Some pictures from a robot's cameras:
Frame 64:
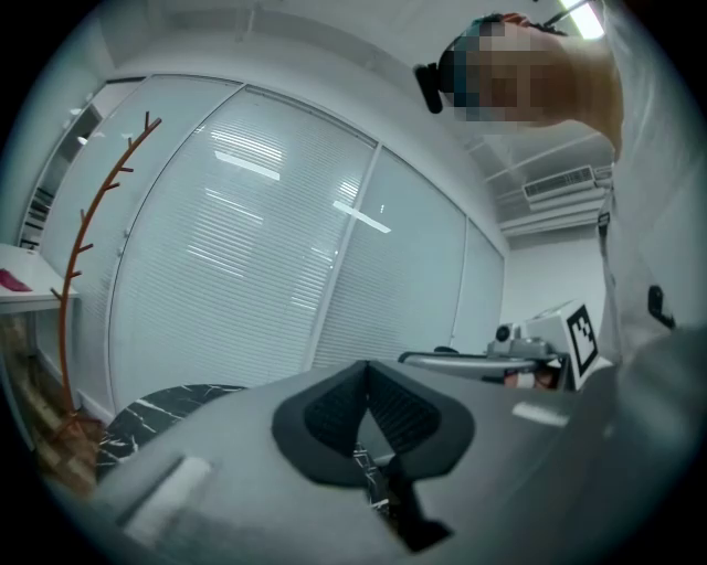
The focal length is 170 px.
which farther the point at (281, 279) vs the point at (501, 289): The point at (501, 289).
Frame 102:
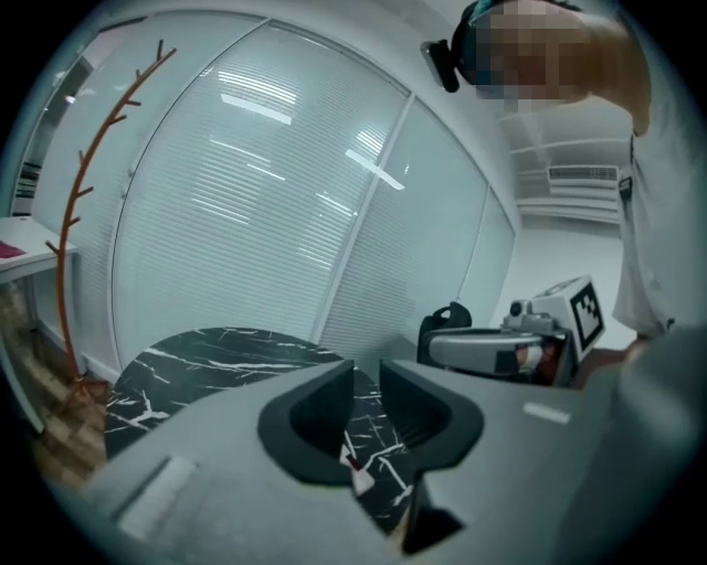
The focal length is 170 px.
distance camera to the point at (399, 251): 98cm.
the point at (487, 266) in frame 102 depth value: 156cm.
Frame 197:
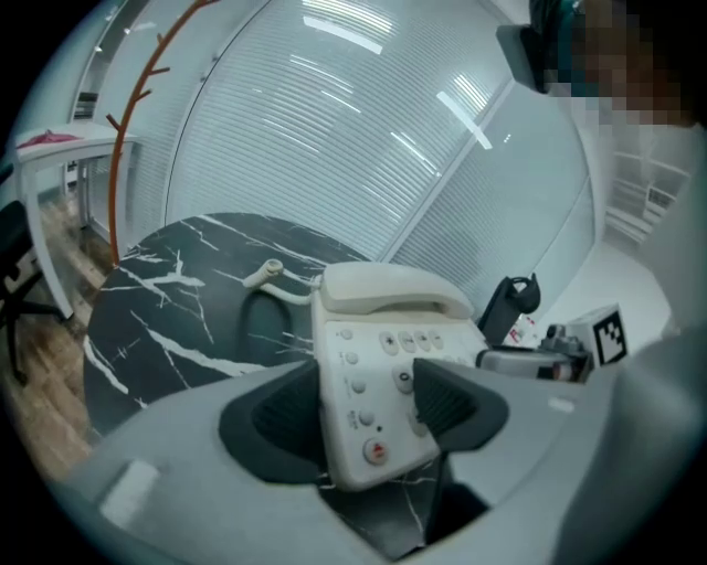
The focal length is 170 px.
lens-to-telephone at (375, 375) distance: 9cm.
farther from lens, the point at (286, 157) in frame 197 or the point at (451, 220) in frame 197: The point at (451, 220) in frame 197.
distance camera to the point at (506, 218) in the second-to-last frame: 164cm.
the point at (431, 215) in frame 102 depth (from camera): 103cm.
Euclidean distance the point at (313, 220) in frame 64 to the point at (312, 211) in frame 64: 6cm.
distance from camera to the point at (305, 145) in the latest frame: 51cm.
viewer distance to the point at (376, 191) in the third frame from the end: 103cm.
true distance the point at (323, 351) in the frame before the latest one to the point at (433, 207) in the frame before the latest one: 113cm.
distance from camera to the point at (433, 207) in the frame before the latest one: 103cm.
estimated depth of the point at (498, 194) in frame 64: 200cm.
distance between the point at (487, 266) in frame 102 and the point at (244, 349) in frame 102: 215cm.
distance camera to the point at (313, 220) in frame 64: 85cm.
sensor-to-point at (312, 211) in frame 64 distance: 85cm.
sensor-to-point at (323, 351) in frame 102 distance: 74cm.
